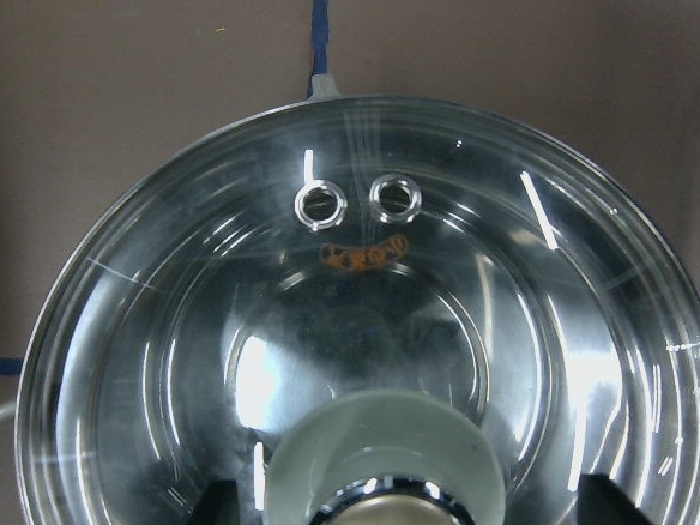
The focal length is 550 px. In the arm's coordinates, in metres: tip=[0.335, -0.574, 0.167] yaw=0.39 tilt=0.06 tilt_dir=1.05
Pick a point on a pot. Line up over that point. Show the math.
Pot: pixel (444, 300)
Where the gripper would land: (404, 492)
Error right in the picture ≈ 0.034 m
Error up in the picture ≈ 0.046 m
Picture right, in the arm's axes = (cos(yaw), sin(yaw)) = (cos(0.39), sin(0.39)) = (0.925, 0.380)
Picture up, in the arm's axes = (-sin(yaw), cos(yaw)) = (-0.380, 0.925)
Move = error right × picture right + error up × picture up = 0.034 × (0.925, 0.380) + 0.046 × (-0.380, 0.925) = (0.014, 0.055) m
Target = tip + move = (0.335, -0.574) + (0.014, 0.055) = (0.349, -0.519) m
Distance to move = √(0.014² + 0.055²) = 0.057 m
Lined up before the move (within 0.02 m)? 0.057 ≥ 0.02, so no
